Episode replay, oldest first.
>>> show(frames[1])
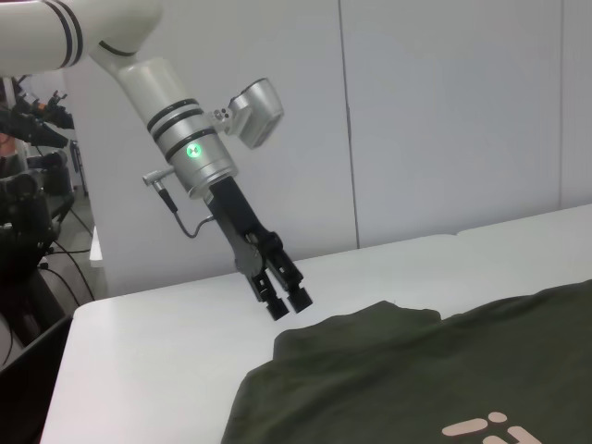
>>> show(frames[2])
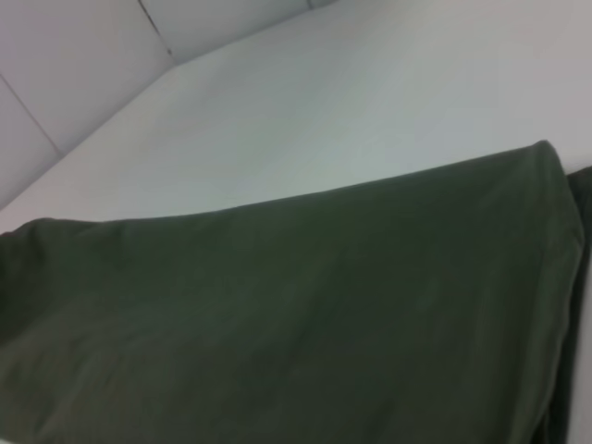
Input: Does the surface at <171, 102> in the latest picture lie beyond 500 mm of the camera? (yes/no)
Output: yes
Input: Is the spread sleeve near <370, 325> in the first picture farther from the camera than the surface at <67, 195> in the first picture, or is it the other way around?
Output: surface at <67, 195> in the first picture
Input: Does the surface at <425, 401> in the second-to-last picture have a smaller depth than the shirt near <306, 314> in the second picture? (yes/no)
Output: no
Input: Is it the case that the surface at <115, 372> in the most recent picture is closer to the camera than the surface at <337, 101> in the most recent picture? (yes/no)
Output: yes
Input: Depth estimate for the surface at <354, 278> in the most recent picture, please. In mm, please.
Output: 331
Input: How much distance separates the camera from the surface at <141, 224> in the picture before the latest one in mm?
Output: 839
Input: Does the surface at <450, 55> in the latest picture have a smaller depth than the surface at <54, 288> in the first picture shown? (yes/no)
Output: yes
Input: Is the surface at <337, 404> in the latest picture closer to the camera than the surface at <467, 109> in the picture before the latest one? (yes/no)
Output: yes
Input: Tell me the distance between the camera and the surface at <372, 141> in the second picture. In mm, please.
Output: 489
